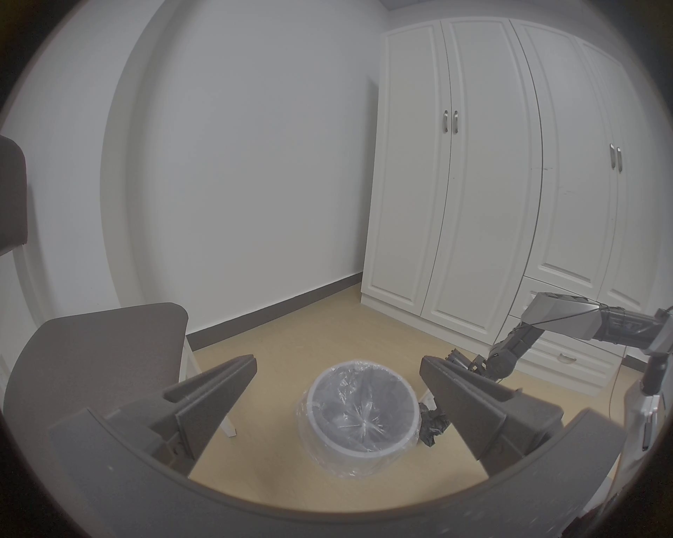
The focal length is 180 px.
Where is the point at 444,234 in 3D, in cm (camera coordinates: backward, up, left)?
(-74.2, 16.0, -49.2)

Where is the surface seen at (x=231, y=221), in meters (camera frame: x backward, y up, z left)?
(-0.642, 0.188, 0.411)

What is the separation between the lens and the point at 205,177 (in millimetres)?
517

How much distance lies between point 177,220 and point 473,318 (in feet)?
4.185

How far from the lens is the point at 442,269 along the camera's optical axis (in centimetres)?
77.9

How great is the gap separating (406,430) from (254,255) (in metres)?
0.795

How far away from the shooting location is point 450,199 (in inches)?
27.10

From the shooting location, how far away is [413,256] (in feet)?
2.842

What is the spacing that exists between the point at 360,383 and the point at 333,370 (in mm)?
77

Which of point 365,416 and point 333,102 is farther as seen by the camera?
point 333,102

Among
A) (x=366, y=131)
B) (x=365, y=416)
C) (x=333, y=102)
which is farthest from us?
(x=366, y=131)

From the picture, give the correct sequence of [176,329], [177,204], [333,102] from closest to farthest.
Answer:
[176,329], [177,204], [333,102]

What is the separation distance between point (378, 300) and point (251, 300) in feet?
2.334

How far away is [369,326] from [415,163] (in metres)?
0.862

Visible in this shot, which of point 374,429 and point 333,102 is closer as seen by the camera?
point 374,429

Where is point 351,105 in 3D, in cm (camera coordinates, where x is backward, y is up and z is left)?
(-87.8, 101.2, -9.7)

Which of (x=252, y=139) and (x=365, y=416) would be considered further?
(x=252, y=139)

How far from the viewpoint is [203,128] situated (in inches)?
17.38

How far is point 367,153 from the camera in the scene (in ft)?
3.650

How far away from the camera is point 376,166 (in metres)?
0.884

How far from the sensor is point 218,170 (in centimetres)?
54.3

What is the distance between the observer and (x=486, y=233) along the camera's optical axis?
616 mm

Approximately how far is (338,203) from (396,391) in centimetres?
98.0
